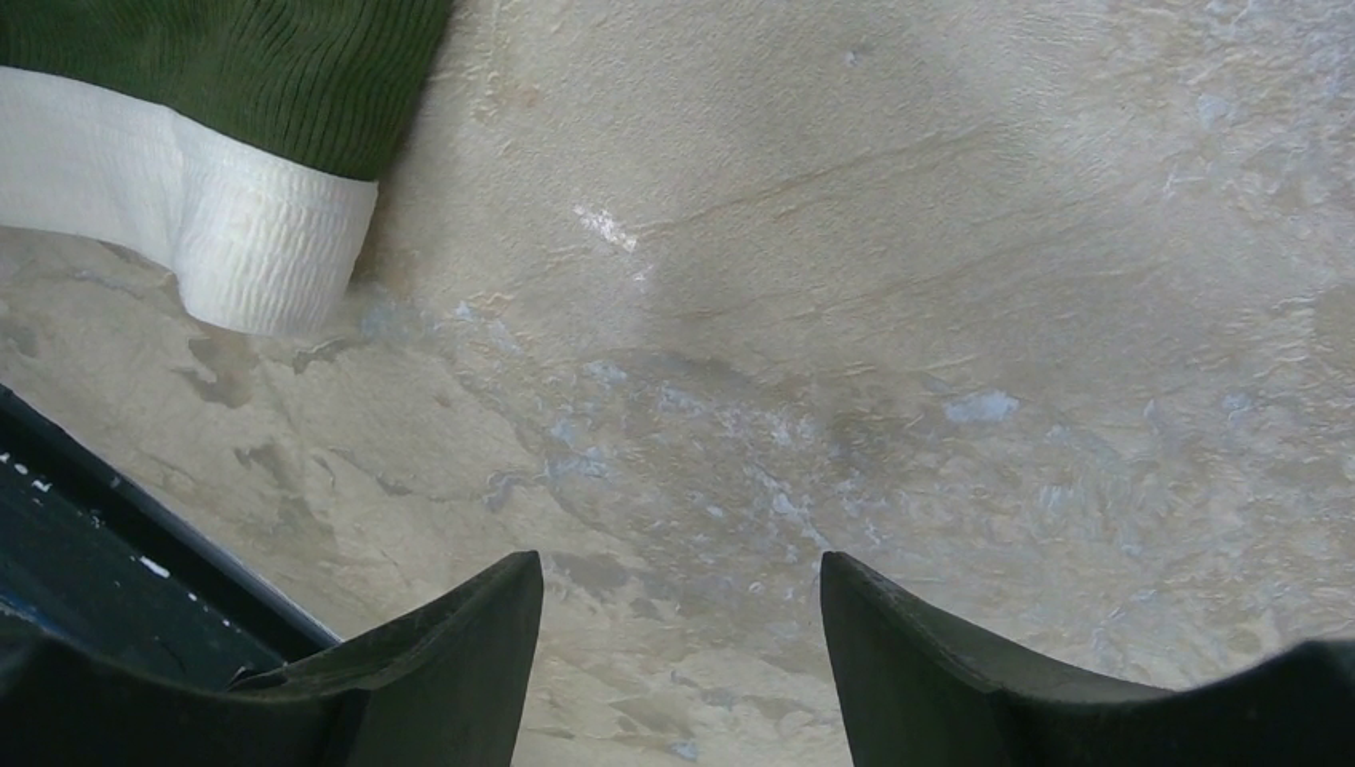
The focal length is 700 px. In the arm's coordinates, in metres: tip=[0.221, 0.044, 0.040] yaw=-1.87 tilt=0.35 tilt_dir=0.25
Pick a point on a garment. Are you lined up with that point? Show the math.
Garment: pixel (205, 119)
Spot straight below the gripper: (705, 471)
Gap right in the picture ≈ -0.097 m
Gap up in the picture ≈ 0.086 m
Picture right, in the arm's axes = (cos(yaw), sin(yaw)) = (cos(-1.87), sin(-1.87)) = (-0.295, -0.956)
Picture up, in the arm's axes = (-sin(yaw), cos(yaw)) = (0.956, -0.295)
Move = gap right × picture right + gap up × picture up = -0.097 × (-0.295, -0.956) + 0.086 × (0.956, -0.295) = (0.111, 0.067) m
Goal = tip + move = (0.221, 0.044) + (0.111, 0.067) = (0.332, 0.111) m
Distance to move = √(0.111² + 0.067²) = 0.130 m
Lined up (within 0.02 m)? 0.130 ≥ 0.02, so no
